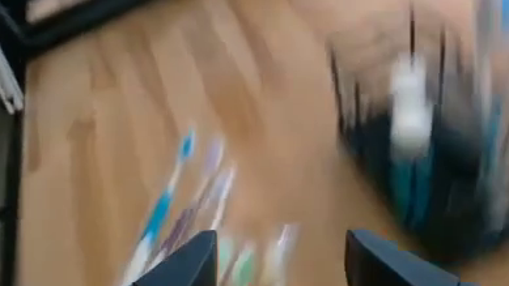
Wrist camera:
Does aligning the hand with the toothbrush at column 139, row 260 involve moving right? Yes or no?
no
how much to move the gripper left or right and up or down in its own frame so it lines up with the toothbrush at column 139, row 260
left 105 mm and down 139 mm
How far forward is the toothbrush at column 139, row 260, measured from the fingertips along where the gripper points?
223 mm
